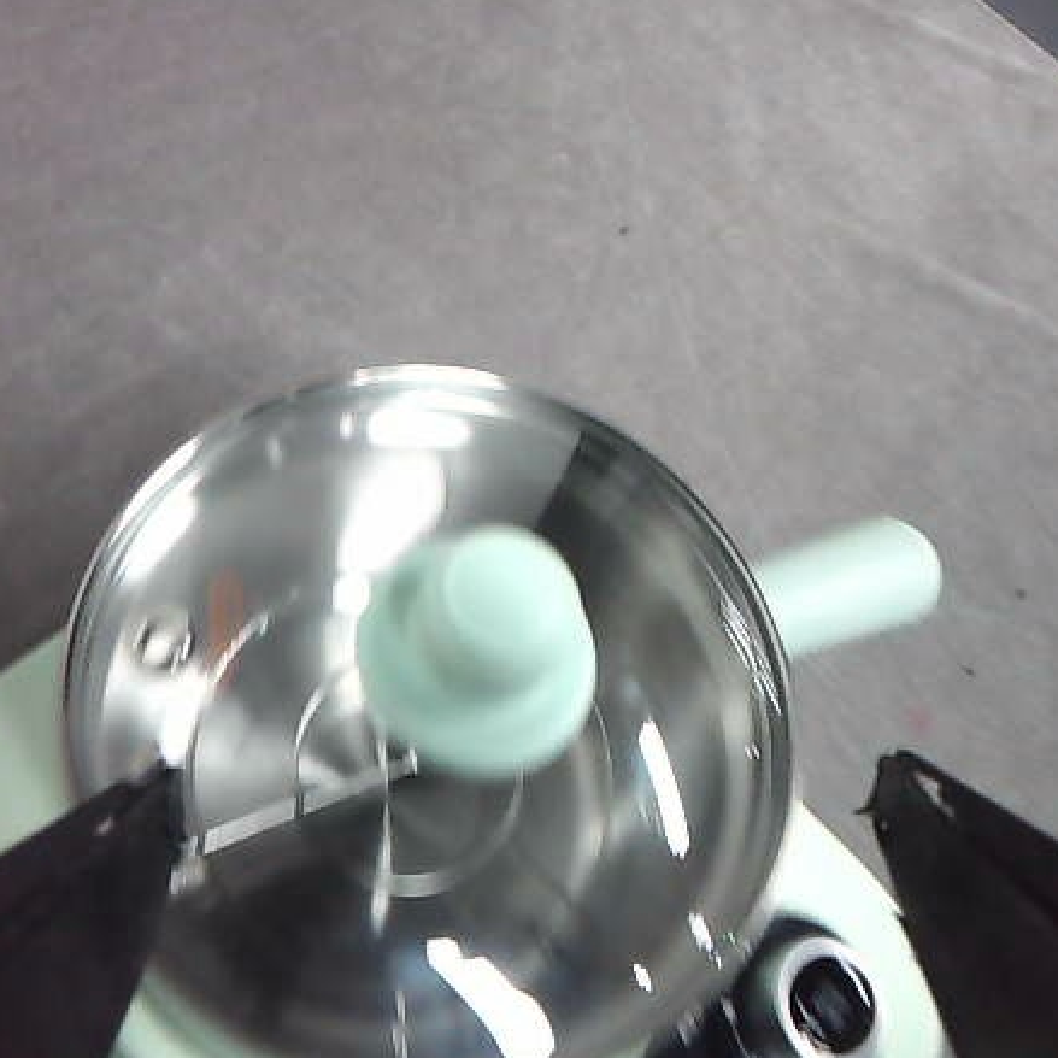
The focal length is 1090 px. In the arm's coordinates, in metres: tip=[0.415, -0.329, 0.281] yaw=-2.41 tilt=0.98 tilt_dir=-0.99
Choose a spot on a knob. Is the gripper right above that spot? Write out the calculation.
Knob: at (471, 649)
Going straight down, the gripper lands at: (417, 1000)
Offset right in the image ≈ 0.001 m
Offset up in the image ≈ 0.049 m
Image right, in the arm's axes = (cos(yaw), sin(yaw)) = (cos(-2.41), sin(-2.41)) = (-0.744, -0.668)
Image up, in the arm's axes = (-sin(yaw), cos(yaw)) = (0.668, -0.744)
Move = offset right × image right + offset up × image up = 0.001 × (-0.744, -0.668) + 0.049 × (0.668, -0.744) = (0.032, -0.037) m
New position = tip + move = (0.415, -0.329) + (0.032, -0.037) = (0.447, -0.366) m
Distance to move = √(0.032² + (-0.037)²) = 0.049 m
Lined up (within 0.02 m)? 0.049 ≥ 0.02, so no
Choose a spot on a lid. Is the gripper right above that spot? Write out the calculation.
Lid: at (430, 721)
Going straight down, the gripper lands at: (417, 1000)
Offset right in the image ≈ -0.004 m
Offset up in the image ≈ 0.043 m
Image right, in the arm's axes = (cos(yaw), sin(yaw)) = (cos(-2.41), sin(-2.41)) = (-0.744, -0.668)
Image up, in the arm's axes = (-sin(yaw), cos(yaw)) = (0.668, -0.744)
Move = offset right × image right + offset up × image up = -0.004 × (-0.744, -0.668) + 0.043 × (0.668, -0.744) = (0.032, -0.029) m
New position = tip + move = (0.415, -0.329) + (0.032, -0.029) = (0.447, -0.358) m
Distance to move = √(0.032² + (-0.029)²) = 0.043 m
Lined up (within 0.02 m)? 0.043 ≥ 0.02, so no
